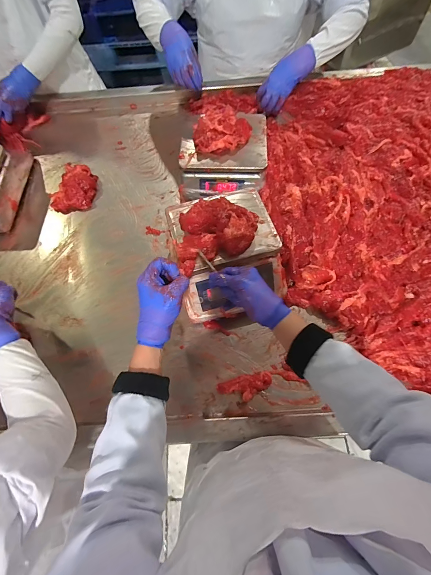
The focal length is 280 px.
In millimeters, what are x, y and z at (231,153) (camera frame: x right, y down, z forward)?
(40, -342, 709)

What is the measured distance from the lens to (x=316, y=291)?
2.089ft

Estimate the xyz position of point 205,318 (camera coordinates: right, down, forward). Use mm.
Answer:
(-23, 67, 605)

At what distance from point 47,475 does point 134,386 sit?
0.482ft

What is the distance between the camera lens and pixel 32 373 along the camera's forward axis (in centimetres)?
43.6

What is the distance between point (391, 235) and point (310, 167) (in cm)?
28.4

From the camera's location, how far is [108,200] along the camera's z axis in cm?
80.0

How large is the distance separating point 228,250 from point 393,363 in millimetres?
408

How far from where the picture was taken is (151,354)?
402mm

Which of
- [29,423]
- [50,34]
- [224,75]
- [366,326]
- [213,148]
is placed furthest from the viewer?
[224,75]

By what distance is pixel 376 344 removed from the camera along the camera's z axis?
585 millimetres

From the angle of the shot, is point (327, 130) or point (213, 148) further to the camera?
point (327, 130)

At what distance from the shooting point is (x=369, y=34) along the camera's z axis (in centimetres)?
175.3

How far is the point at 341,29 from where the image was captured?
728mm

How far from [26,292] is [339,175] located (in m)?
0.83

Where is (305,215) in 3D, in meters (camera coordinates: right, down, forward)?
(0.218, -0.172, 0.668)

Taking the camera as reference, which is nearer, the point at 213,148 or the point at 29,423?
the point at 29,423

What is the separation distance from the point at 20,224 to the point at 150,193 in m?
0.37

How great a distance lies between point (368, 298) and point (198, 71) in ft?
2.29

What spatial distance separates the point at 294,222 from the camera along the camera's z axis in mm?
660

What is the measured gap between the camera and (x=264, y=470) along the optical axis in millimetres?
287

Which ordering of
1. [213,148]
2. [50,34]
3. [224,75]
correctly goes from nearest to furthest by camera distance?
[213,148] < [50,34] < [224,75]

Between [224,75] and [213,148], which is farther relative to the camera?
[224,75]
